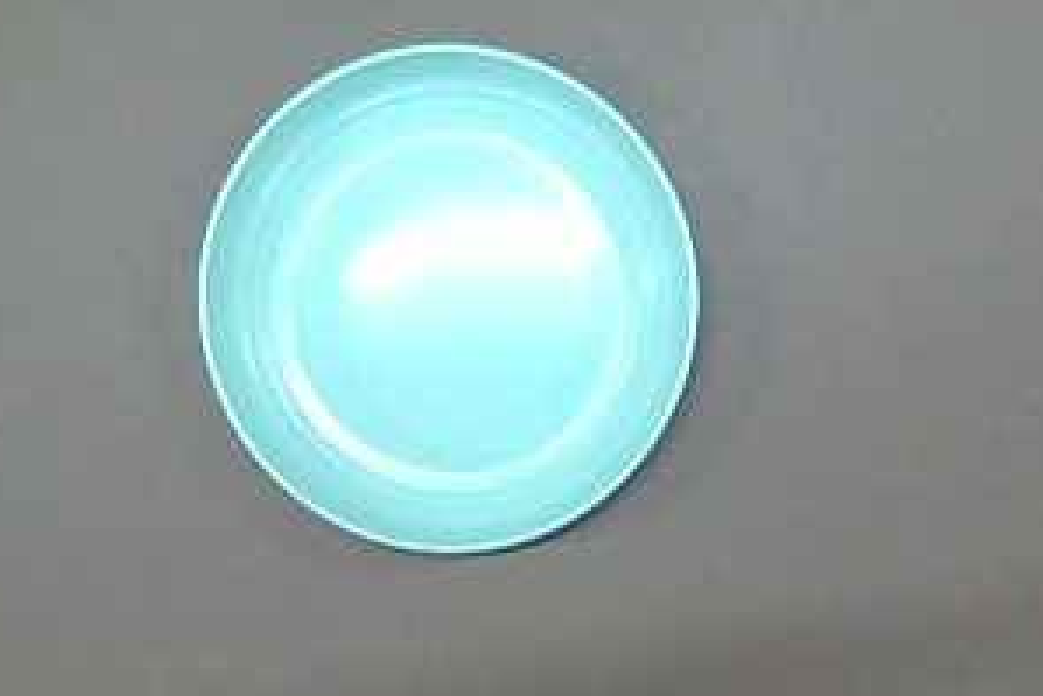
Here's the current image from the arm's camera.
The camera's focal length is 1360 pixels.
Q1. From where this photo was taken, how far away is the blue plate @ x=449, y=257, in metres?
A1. Close to 0.546 metres.

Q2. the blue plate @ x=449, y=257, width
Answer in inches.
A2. It measures about 7.7 inches.

